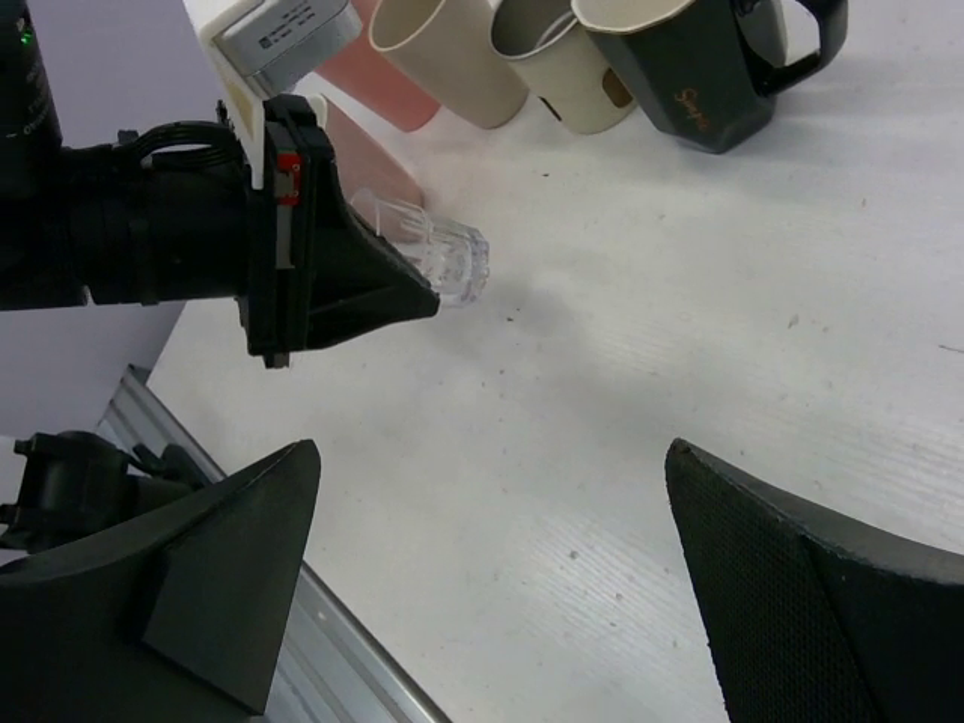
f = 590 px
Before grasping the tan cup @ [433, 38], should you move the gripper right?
No
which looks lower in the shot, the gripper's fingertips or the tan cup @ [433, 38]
The gripper's fingertips
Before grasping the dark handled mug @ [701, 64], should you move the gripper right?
Yes
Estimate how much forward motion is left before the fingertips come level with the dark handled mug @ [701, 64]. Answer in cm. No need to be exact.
Around 19 centimeters
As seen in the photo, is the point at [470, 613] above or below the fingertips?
Below
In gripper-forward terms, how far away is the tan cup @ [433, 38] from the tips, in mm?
Around 317 millimeters
